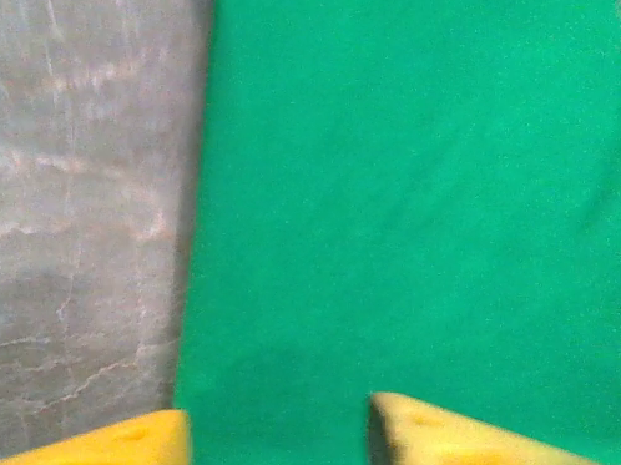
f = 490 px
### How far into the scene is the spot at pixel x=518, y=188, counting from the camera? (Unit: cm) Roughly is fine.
23 centimeters

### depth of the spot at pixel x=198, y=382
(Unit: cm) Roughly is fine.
15 centimeters

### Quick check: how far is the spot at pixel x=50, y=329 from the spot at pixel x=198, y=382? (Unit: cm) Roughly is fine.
5 centimeters

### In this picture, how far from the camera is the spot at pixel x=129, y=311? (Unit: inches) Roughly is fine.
6 inches

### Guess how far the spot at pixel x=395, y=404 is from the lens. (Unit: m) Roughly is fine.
0.09 meters

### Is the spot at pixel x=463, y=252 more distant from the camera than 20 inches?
no

